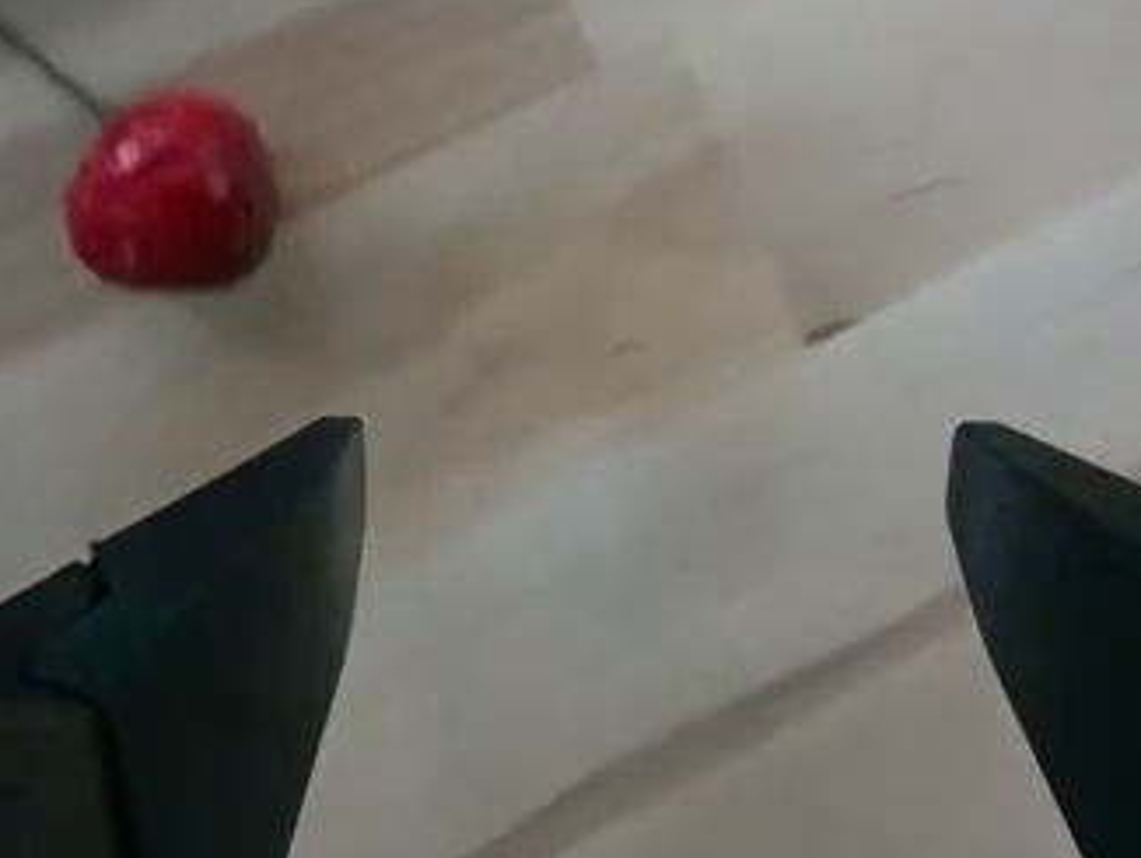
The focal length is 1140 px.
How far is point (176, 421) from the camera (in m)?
0.14
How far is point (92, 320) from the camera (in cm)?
13.4
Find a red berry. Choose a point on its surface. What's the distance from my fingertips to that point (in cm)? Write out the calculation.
Where the fingertips would meet: at (664, 468), depth ≈ 11.0 cm
Red berry: at (169, 194), depth ≈ 11.7 cm
Forward = object depth − fingertip depth = 11.7 − 11.0 = 0.7 cm
Right of the fingertips ≈ -5.0 cm
Down from the fingertips ≈ -2.7 cm
Straight-line distance = √(forward² + right² + down²) = √(0.7² + (-5.0)² + (-2.7)²) = 5.7 cm
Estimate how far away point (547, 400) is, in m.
0.14
